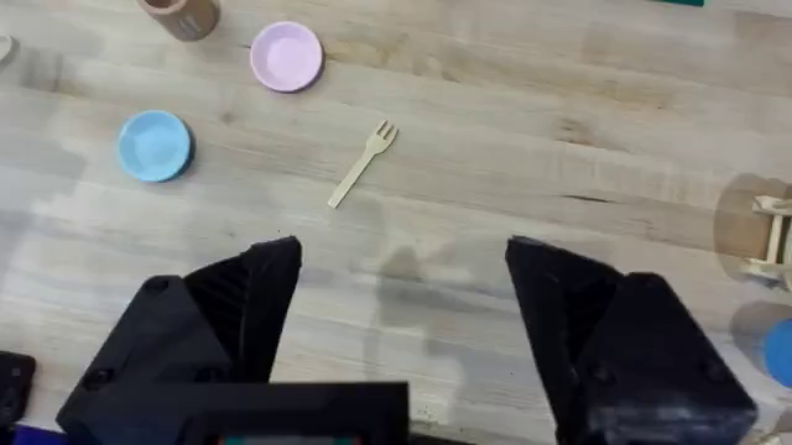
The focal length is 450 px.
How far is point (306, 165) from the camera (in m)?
0.496
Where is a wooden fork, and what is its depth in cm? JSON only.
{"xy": [380, 140], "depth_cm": 49.0}
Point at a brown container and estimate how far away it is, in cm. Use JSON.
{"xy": [188, 17], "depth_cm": 47.2}
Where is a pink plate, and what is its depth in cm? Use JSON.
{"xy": [287, 47], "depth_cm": 50.2}
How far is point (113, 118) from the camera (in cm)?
50.6
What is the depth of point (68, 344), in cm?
48.7
